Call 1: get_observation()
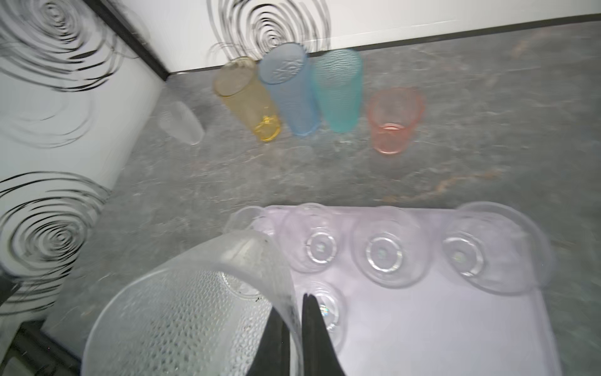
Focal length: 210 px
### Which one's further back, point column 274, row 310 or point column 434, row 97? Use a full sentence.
Comparing how far point column 274, row 310 and point column 434, row 97 are from the camera, the farther is point column 434, row 97.

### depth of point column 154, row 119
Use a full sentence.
Point column 154, row 119 appears at a camera distance of 0.630 metres.

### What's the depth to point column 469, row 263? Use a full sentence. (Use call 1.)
From the lens, point column 469, row 263 is about 0.276 metres away.

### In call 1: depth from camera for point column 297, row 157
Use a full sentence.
Seen from the camera, point column 297, row 157 lies at a depth of 0.424 metres.

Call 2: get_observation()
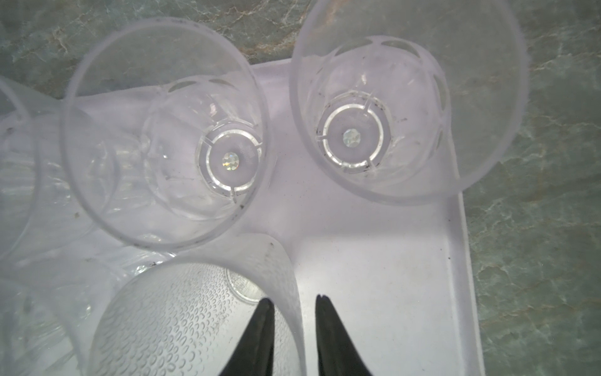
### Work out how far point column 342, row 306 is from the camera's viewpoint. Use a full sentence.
The depth of point column 342, row 306 is 0.166 metres.

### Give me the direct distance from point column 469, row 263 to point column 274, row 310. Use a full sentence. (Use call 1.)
The actual distance between point column 469, row 263 and point column 274, row 310 is close to 0.310 metres.

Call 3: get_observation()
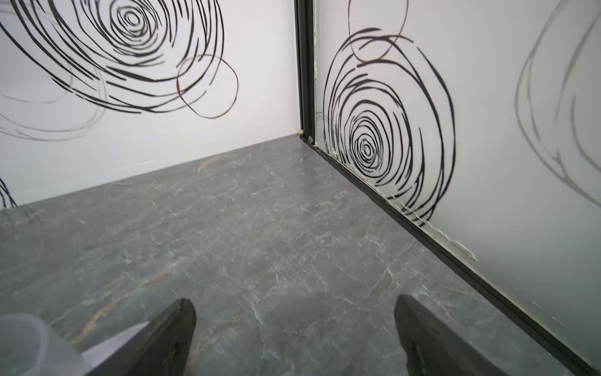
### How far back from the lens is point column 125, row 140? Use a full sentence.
The distance from the camera to point column 125, row 140 is 0.430 metres.

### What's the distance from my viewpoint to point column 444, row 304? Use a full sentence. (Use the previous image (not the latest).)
The camera's distance to point column 444, row 304 comes out to 0.161 metres.

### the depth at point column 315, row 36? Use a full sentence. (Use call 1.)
The camera's distance to point column 315, row 36 comes out to 0.524 metres.

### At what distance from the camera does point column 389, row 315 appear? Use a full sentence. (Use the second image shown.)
The camera sees point column 389, row 315 at a depth of 0.164 metres.

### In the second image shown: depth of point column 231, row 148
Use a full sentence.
The camera sees point column 231, row 148 at a depth of 0.172 metres.

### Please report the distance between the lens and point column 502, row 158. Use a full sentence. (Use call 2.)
Point column 502, row 158 is at a depth of 0.162 metres.

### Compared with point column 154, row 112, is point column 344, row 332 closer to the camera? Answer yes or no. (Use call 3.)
yes

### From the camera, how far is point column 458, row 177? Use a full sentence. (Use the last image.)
The estimated depth of point column 458, row 177 from the camera is 0.243 metres.

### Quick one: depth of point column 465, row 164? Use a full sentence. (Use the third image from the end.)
Point column 465, row 164 appears at a camera distance of 0.323 metres.

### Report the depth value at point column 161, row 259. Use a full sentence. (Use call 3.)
The image puts point column 161, row 259 at a depth of 0.254 metres.

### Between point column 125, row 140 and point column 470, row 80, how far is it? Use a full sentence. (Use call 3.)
The Euclidean distance from point column 470, row 80 to point column 125, row 140 measures 0.565 metres.

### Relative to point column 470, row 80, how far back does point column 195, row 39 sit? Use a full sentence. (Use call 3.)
The depth of point column 195, row 39 exceeds that of point column 470, row 80 by 0.195 metres.

